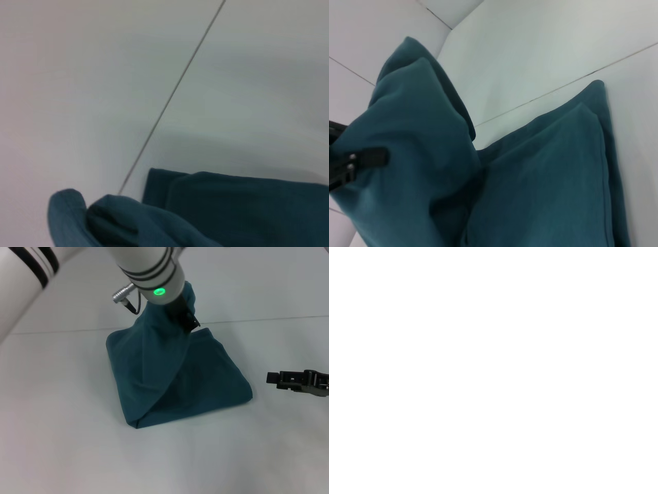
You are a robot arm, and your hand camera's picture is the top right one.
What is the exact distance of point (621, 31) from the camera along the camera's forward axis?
430mm

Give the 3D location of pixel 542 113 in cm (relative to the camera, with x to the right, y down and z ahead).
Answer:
(6.9, -1.8, 47.0)

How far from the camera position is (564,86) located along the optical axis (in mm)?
467

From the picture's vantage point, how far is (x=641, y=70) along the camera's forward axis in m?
0.37

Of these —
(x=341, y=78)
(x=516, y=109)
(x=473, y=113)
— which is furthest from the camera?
(x=341, y=78)

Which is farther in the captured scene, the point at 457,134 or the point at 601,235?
the point at 457,134

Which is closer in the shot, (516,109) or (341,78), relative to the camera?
(516,109)

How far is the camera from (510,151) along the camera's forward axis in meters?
0.46

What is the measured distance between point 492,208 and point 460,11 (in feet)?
2.96

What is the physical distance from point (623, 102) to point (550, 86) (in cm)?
14.7

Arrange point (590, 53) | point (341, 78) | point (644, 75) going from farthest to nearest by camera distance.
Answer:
1. point (341, 78)
2. point (590, 53)
3. point (644, 75)

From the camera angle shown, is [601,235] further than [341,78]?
No

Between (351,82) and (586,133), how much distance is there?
0.79m

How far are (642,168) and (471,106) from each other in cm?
44.4

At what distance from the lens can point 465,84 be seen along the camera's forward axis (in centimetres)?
79.3

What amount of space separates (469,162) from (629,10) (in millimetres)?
308

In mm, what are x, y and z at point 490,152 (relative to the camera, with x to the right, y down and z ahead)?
(-10, 45, 511)

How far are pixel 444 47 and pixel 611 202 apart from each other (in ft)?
3.20

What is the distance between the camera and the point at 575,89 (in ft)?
1.43

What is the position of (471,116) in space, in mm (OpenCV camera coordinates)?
(-53, -19, 660)

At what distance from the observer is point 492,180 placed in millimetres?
447

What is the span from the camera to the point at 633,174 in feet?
0.99

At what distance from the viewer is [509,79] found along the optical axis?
2.009 feet
